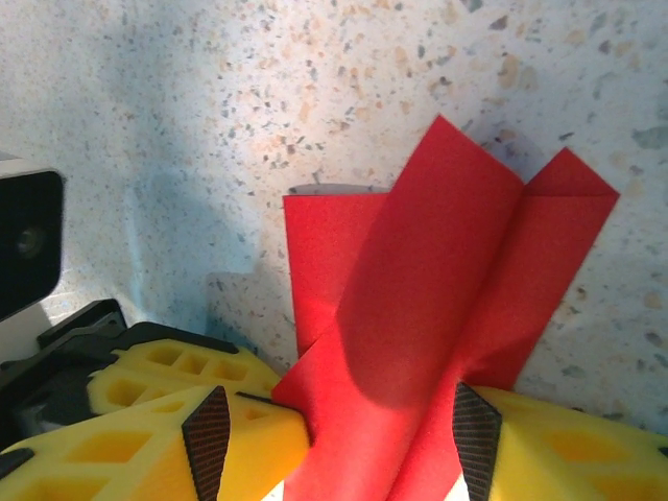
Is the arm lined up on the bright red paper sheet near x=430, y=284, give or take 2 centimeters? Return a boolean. false
